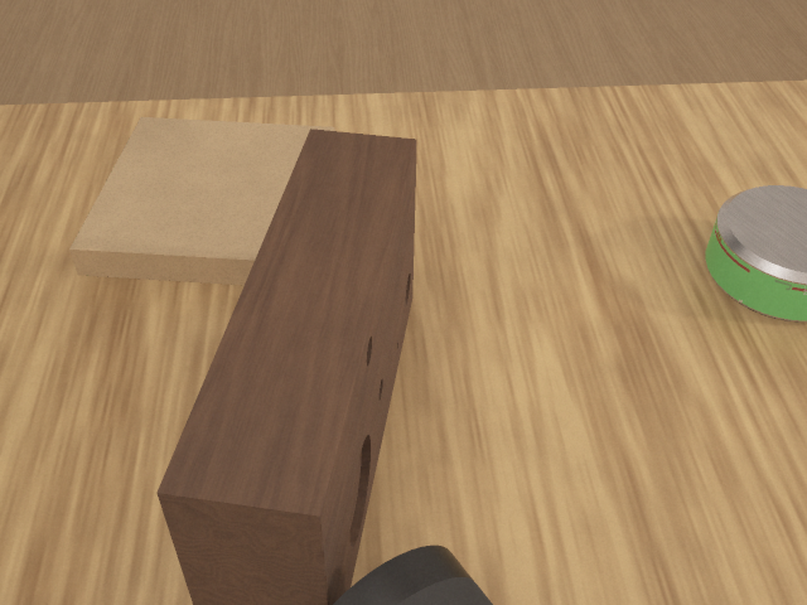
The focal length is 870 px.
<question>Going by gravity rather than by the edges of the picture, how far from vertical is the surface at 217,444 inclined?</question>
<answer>~90 deg.</answer>
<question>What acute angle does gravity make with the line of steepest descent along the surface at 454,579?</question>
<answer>~51 deg.</answer>
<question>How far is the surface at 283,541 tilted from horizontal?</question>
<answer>~90 deg.</answer>
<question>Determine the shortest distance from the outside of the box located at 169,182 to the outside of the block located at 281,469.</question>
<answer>~9 millimeters.</answer>
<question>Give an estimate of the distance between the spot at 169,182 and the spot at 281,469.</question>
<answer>~296 millimeters.</answer>
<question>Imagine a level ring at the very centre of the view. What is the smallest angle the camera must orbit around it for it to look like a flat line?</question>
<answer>~44 deg.</answer>
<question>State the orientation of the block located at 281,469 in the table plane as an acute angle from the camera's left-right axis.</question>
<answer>~81 deg.</answer>
